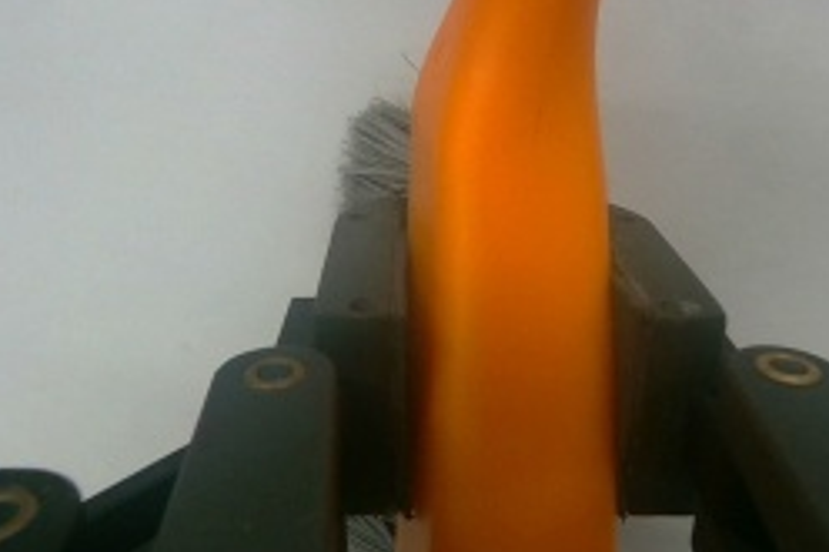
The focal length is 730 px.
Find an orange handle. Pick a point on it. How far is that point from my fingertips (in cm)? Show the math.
Where the fingertips would meet: at (490, 309), depth ≈ 11.2 cm
Orange handle: at (513, 168), depth ≈ 7.8 cm
Forward = object depth − fingertip depth = 7.8 − 11.2 = -3.4 cm
Right of the fingertips ≈ 0.0 cm
Down from the fingertips ≈ -1.7 cm
Straight-line distance = √(forward² + right² + down²) = √((-3.4)² + 0.0² + (-1.7)²) = 3.8 cm
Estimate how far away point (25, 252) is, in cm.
16.5
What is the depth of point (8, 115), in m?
0.18
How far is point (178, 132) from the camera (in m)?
0.16
